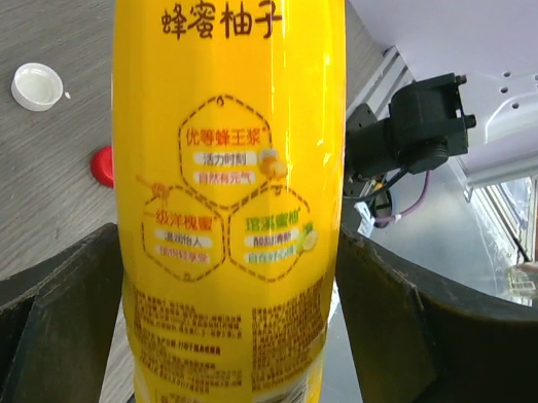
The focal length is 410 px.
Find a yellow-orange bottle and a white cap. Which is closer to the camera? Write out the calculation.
Yellow-orange bottle: at (230, 59), depth: about 7.8 cm
White cap: at (36, 88), depth: about 27.4 cm
Compare the depths: 7.8 < 27.4
Closer: yellow-orange bottle
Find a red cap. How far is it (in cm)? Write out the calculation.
Location: (102, 160)
Edges: (100, 150), (102, 185)
Span in pixels = sqrt((102 - 100)^2 + (185 - 150)^2) = 35 px
Actual span: about 2.6 cm
Depth = focal length * actual span / span in pixels = 410 * 2.6 / 35 = 30.5 cm
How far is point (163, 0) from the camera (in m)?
0.077
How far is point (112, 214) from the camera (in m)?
0.298
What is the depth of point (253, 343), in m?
0.095
